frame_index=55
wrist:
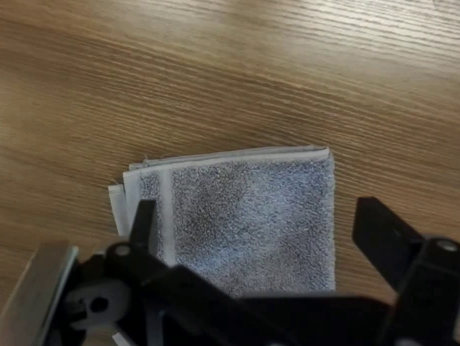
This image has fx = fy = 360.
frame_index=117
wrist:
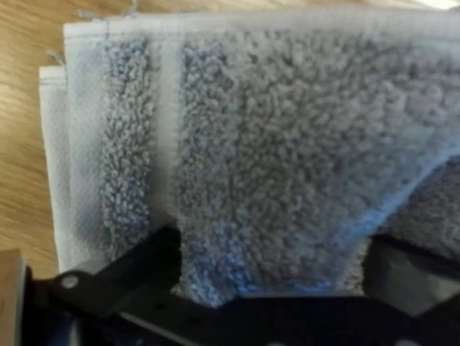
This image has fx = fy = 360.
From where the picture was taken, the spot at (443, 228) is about 12.2 centimetres away.
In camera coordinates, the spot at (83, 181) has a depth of 13.3 centimetres.
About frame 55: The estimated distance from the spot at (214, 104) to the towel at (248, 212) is 9.6 centimetres.
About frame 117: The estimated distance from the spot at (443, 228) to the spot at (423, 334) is 5.6 centimetres.
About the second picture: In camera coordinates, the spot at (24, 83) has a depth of 14.3 centimetres.
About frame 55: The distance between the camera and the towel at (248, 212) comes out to 31.5 centimetres.
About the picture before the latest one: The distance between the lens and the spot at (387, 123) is 31.6 centimetres.
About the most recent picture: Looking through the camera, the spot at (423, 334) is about 7.7 centimetres away.
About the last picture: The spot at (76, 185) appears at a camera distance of 13.5 centimetres.
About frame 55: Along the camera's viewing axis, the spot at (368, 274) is 34.3 centimetres out.
